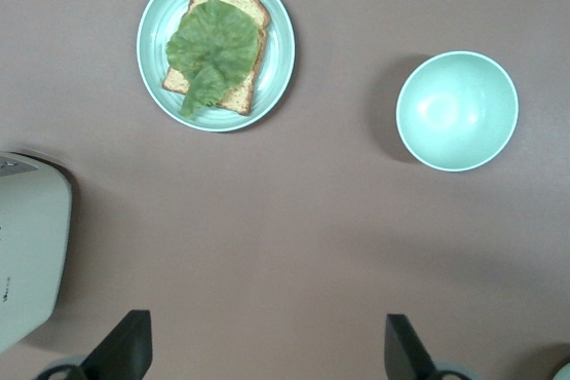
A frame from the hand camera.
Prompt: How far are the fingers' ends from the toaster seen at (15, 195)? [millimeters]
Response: around 423 millimeters

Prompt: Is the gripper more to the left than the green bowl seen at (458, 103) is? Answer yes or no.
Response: yes

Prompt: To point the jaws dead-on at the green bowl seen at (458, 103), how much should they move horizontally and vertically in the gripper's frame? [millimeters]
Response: 213 millimeters to the right; 134 millimeters up

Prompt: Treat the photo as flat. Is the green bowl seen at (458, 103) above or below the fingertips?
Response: above

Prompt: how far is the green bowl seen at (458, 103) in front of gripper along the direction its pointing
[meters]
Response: around 0.339 meters

